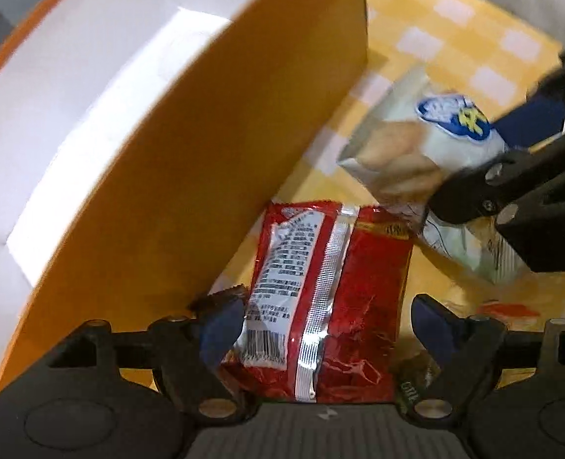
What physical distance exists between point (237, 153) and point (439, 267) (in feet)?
0.398

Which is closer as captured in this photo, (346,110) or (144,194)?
(144,194)

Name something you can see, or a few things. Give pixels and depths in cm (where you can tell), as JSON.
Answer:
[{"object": "red snack packet", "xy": [326, 294]}, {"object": "orange box", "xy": [207, 161], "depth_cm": 15.4}]

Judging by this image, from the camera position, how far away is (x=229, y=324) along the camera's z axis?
12.6 centimetres

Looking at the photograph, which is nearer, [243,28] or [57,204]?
[243,28]

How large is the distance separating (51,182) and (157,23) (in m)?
0.177

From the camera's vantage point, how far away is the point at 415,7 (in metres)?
0.245

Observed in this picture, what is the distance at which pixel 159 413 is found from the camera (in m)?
0.059

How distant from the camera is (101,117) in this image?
0.948ft

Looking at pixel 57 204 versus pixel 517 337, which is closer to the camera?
pixel 517 337

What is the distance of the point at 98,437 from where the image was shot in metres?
0.050

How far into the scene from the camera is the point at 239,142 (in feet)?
0.544

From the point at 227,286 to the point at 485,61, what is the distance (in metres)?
0.235

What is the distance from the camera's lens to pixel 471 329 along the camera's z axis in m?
0.091

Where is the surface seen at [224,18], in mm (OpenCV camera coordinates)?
(-58, -188, 290)

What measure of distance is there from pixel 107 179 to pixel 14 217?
0.251m

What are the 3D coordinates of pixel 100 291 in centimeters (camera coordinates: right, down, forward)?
(-7.4, 2.5, 13.4)

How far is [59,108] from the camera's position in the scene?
26.7 centimetres
